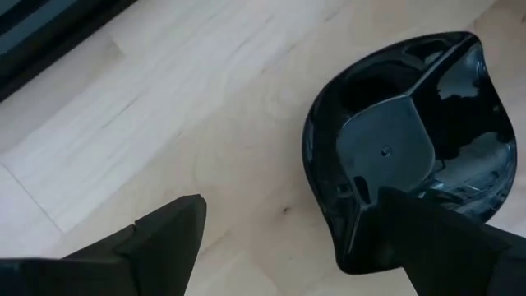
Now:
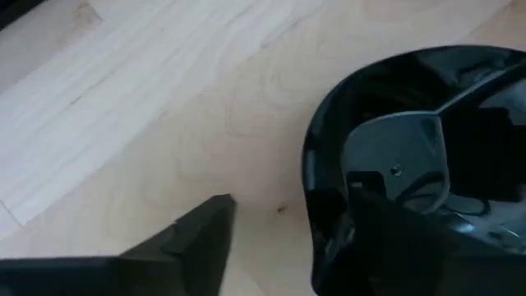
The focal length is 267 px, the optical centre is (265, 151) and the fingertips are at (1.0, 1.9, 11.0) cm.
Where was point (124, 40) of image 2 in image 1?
[144, 72]
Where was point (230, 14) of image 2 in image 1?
[234, 45]
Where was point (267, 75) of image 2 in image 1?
[267, 95]
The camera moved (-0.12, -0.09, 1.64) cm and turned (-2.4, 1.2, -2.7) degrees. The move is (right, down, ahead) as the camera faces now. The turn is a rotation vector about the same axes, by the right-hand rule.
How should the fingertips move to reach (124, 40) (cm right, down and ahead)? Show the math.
In image 1: (144, 72)
Lens distortion: small
With the camera's turn undone = (144, 72) rotated by (2.4, -1.2, 2.7) degrees = (140, 53)
Parallax in x = 140 - 124 = 16 px
Pixels from centre = 140 - 265 = -125 px
Depth = (focal length * move right - pixels from centre * move ahead) / parallax = (267 * (-0.12) - (-125) * 1.64) / 16 = (-32.04 - (-205)) / 16 = 172.96 / 16 = 10.8 cm
Right of the camera = (x - centre x) * depth / focal length = (124 - 265) * 10.8 / 267 = -5.7 cm
Down from the camera = (y - centre y) * depth / focal length = (40 - 151) * 10.8 / 267 = -4.5 cm
From the fingertips = (right, down, depth) - fingertips = (-5.7, -4.5, 10.8) - (1.0, 1.9, 11.0) = (-6.7, -6.4, -0.2) cm
Between the fingers? no
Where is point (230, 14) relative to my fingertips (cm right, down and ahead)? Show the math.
In image 1: (234, 45)
Lens distortion: small
With the camera's turn undone = (234, 45) rotated by (2.4, -1.2, 2.7) degrees = (233, 30)
Parallax in y = 30 - 14 = 16 px
Pixels from centre = 30 - 151 = -121 px
Depth = (focal length * move down - pixels from centre * move ahead) / parallax = (267 * (-0.09) - (-121) * 1.64) / 16 = (-24.03 - (-198.44)) / 16 = 174.41 / 16 = 10.9 cm
Right of the camera = (x - centre x) * depth / focal length = (230 - 265) * 10.9 / 267 = -1.4 cm
Down from the camera = (y - centre y) * depth / focal length = (14 - 151) * 10.9 / 267 = -5.6 cm
From the fingertips = (right, down, depth) - fingertips = (-1.4, -5.6, 10.9) - (1.0, 1.9, 11.0) = (-2.4, -7.5, -0.1) cm
Between the fingers? no
